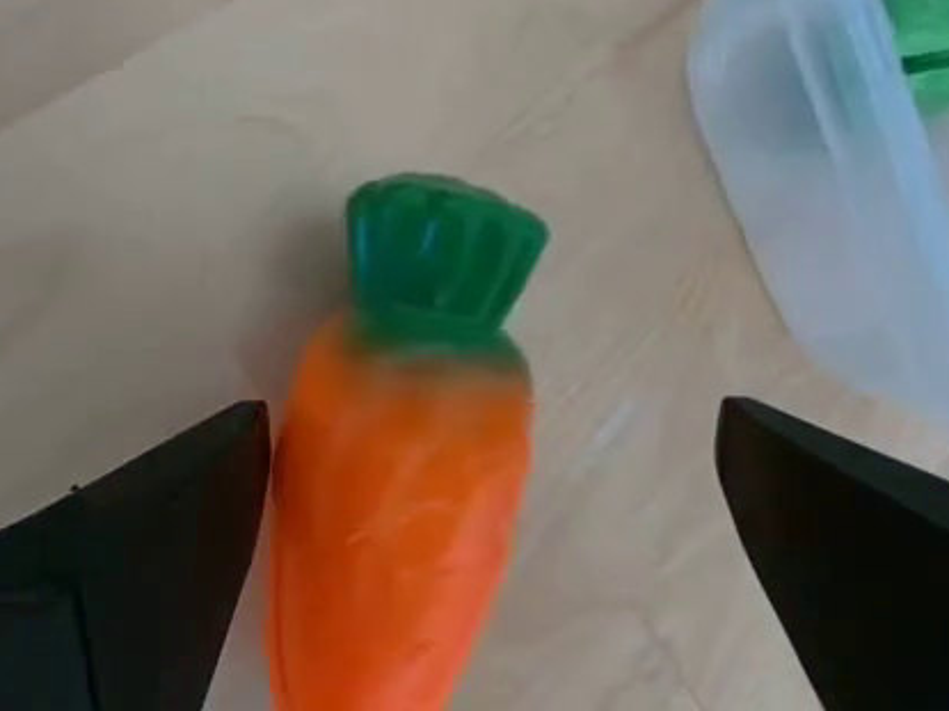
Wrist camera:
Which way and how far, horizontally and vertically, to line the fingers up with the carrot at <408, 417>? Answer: About 1.2 cm left and 0.6 cm up.
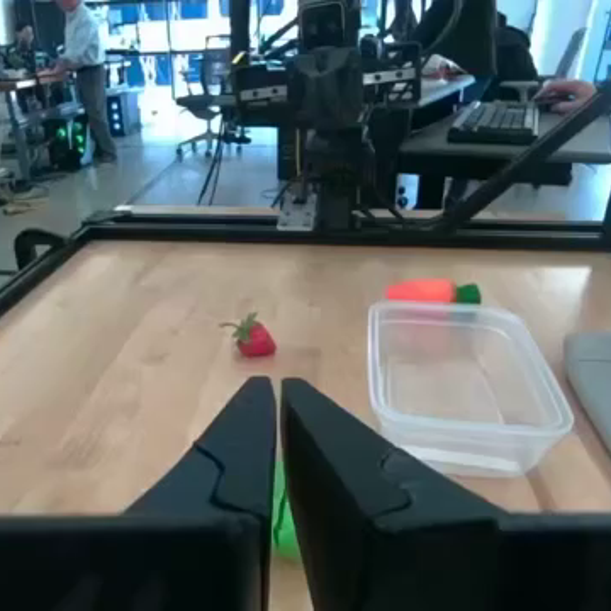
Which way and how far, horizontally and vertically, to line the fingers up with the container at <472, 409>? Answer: About 17.7 cm right and 16.2 cm down.
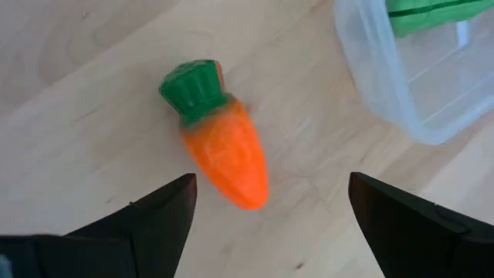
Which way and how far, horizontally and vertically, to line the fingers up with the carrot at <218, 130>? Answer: About 2.6 cm left and 1.5 cm up.
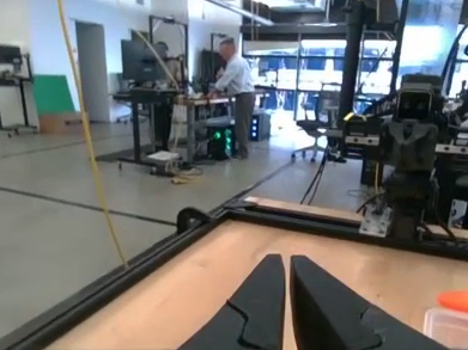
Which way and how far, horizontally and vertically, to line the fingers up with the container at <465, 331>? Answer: About 22.5 cm right and 22.3 cm down.
